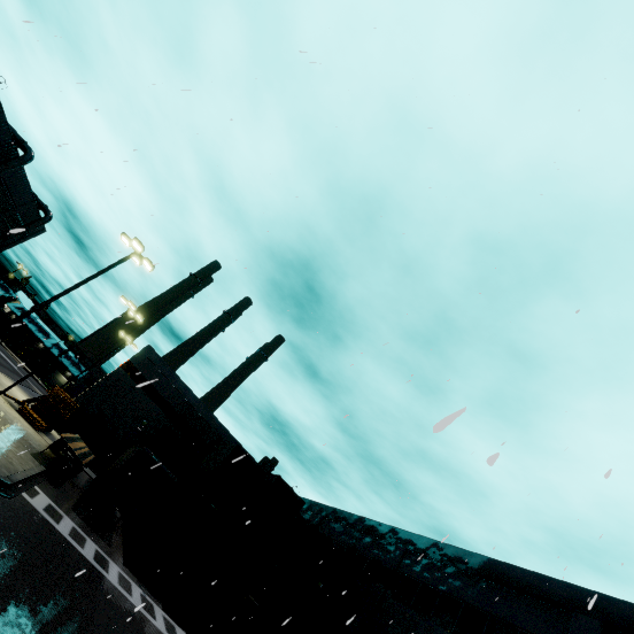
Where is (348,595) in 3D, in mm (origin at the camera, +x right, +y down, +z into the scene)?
(2041, 17345, 23078)

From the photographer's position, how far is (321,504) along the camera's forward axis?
111ft

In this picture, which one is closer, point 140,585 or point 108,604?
point 108,604

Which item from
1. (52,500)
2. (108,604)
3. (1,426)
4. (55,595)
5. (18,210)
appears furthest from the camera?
(18,210)

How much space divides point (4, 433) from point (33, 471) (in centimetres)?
294

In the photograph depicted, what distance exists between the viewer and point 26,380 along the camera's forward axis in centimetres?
5735

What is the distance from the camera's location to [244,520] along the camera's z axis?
20.8m

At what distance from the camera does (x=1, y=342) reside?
7480 cm

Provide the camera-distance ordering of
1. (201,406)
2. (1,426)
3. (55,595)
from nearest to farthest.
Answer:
(55,595)
(1,426)
(201,406)

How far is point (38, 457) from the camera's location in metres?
20.0

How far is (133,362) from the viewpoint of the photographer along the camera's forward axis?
38.8 metres

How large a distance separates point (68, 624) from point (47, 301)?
13.9m

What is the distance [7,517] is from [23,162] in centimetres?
4441

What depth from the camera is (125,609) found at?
13559 mm

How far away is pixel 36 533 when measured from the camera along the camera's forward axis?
485 inches

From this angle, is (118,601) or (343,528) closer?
(118,601)

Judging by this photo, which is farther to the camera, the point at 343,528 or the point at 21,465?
the point at 343,528

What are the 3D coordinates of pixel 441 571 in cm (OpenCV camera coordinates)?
(678, 1371, 1979)

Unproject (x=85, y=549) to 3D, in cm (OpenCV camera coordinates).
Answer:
(-926, 934, 1523)

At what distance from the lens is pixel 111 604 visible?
12809mm

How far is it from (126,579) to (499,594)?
661 inches

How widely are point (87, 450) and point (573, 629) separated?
2891 centimetres

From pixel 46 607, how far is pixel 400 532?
20310mm
